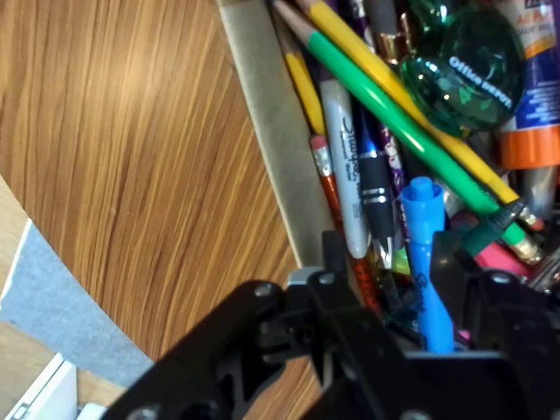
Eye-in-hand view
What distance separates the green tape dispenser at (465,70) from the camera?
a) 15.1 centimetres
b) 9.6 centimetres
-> a) 15.1 centimetres
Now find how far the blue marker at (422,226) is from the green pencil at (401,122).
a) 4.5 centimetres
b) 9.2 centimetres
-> a) 4.5 centimetres
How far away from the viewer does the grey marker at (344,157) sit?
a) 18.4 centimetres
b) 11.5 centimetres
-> a) 18.4 centimetres
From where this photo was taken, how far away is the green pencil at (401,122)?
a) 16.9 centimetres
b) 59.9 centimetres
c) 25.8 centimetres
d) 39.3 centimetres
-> a) 16.9 centimetres
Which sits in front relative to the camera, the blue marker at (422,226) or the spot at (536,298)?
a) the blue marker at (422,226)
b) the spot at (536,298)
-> b) the spot at (536,298)
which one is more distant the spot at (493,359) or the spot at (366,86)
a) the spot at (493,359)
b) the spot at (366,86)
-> b) the spot at (366,86)
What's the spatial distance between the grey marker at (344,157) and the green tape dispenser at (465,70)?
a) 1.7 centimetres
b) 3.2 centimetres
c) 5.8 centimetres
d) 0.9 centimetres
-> c) 5.8 centimetres
